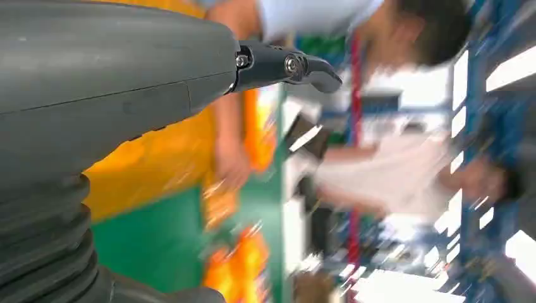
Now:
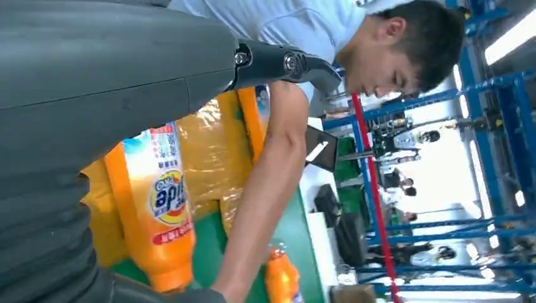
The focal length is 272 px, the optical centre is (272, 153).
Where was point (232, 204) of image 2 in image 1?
[216, 182]
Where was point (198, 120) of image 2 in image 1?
hidden
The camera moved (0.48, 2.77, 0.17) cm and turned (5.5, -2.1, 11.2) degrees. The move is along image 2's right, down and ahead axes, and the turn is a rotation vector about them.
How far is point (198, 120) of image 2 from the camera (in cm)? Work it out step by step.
In image 1: hidden, so can't triangulate
Depth by eye ~ 50.3 cm
